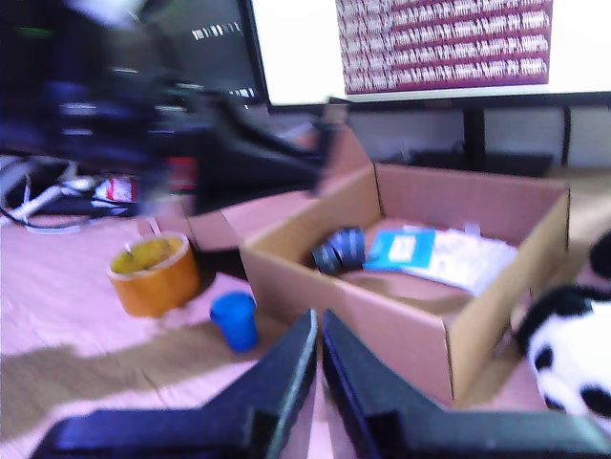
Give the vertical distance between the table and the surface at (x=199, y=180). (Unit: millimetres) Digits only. 170
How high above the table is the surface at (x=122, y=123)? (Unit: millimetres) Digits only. 205
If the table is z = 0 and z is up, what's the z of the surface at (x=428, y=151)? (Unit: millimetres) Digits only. 0
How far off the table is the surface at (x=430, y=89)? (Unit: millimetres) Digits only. 126
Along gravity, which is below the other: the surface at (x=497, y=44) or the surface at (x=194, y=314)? surface at (x=194, y=314)
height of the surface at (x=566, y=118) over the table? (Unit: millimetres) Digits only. 46
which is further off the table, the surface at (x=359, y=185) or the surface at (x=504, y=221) surface at (x=359, y=185)
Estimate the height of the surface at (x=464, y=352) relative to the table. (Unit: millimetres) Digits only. 36
